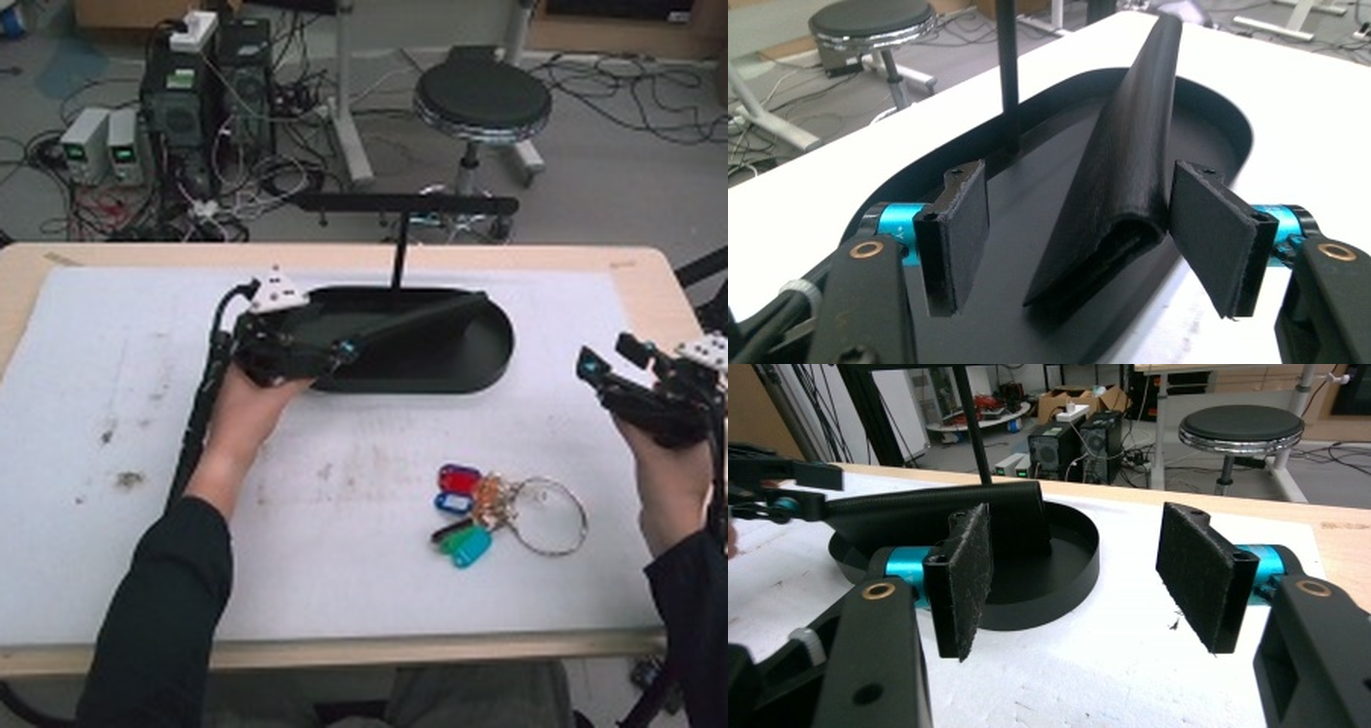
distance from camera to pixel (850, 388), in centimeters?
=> 126 cm.
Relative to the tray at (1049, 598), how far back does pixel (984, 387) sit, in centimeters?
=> 288 cm.
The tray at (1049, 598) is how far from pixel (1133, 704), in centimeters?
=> 9 cm.
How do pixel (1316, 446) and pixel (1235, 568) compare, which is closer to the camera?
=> Pixel (1235, 568).
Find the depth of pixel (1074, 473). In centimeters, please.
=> 176 cm.
